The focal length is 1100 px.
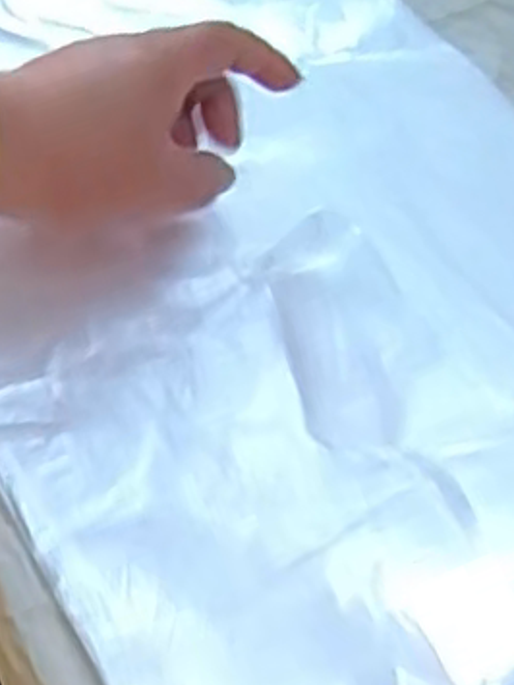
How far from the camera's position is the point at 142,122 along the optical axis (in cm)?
39.9

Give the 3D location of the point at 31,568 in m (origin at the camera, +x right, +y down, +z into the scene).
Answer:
(-0.077, 0.076, 0.382)

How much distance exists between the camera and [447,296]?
0.471 m

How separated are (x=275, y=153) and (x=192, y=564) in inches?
7.51

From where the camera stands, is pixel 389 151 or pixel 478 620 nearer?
pixel 478 620

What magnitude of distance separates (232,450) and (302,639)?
0.240 feet

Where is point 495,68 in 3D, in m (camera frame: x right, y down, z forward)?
(0.118, -0.136, 0.550)

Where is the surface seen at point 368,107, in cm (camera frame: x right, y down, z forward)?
(5.2, -11.0, 51.3)

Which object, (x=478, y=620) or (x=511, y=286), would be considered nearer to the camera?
(x=478, y=620)

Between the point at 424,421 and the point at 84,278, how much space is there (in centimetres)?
14.3

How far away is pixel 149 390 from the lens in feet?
1.394

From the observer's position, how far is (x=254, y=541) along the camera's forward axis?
0.397 m

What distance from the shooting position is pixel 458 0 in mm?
574

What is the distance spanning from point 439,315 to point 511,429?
2.11 inches

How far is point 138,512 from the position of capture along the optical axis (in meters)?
0.399

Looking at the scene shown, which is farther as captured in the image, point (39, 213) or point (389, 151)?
point (389, 151)

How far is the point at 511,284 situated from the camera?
18.97 inches

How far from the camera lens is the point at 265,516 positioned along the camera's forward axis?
0.404 m

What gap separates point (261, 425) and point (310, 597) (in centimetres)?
6.6

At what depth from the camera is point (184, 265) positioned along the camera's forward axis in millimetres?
456

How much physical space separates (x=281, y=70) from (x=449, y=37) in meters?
0.142
